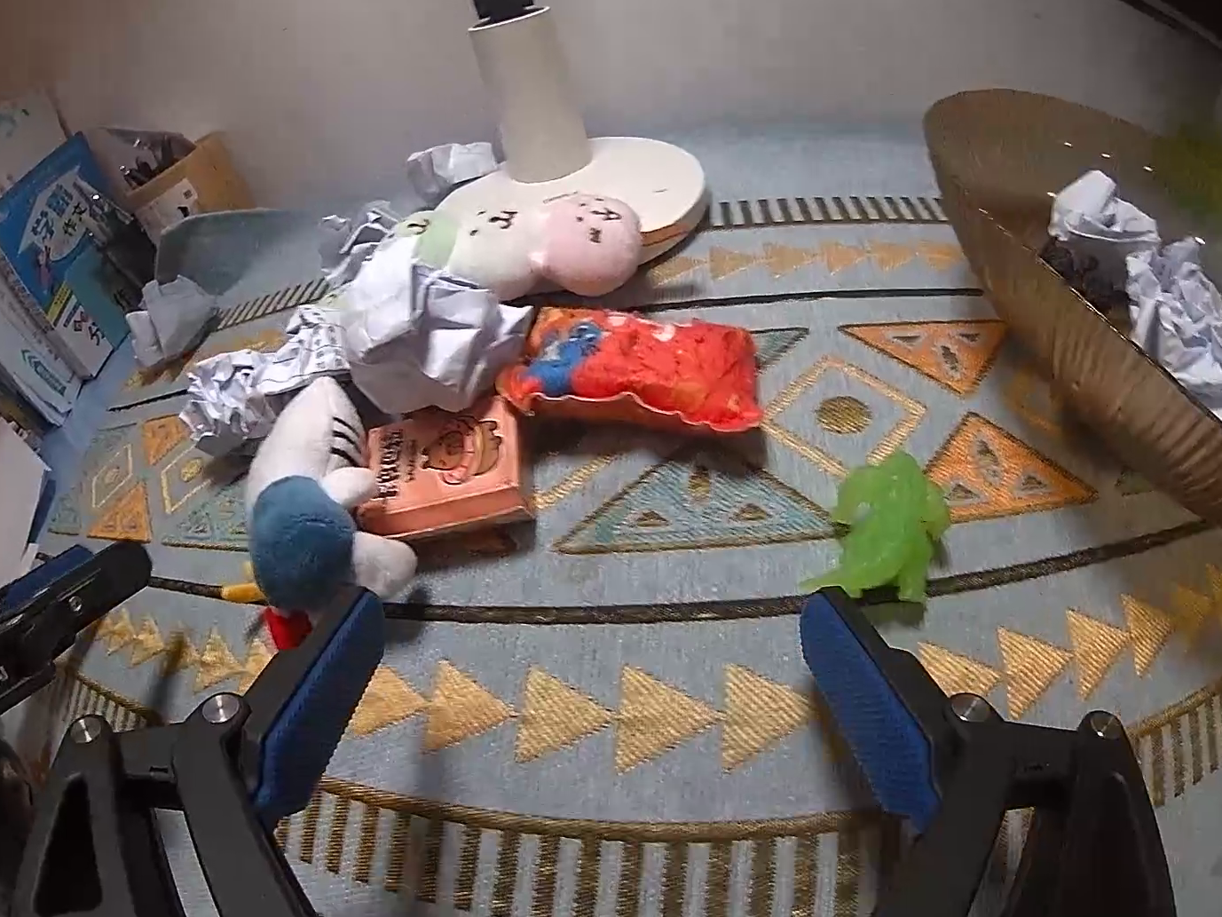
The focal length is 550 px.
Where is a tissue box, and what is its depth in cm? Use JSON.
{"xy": [204, 181], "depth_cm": 31.1}
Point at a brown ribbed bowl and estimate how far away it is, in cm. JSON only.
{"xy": [1003, 149], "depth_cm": 18.8}
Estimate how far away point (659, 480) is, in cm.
17.4
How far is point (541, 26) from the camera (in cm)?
22.7
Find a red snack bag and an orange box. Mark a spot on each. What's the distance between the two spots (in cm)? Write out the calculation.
Red snack bag: pixel (588, 361), depth ≈ 17.6 cm
Orange box: pixel (450, 470), depth ≈ 16.8 cm
Difference across the image ≈ 5.6 cm
Depth difference = 17.6 - 16.8 = 0.8 cm
Distance = √(difference across the image² + depth difference²) = √(5.6² + 0.8²) = 5.7 cm
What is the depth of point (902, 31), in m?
0.24
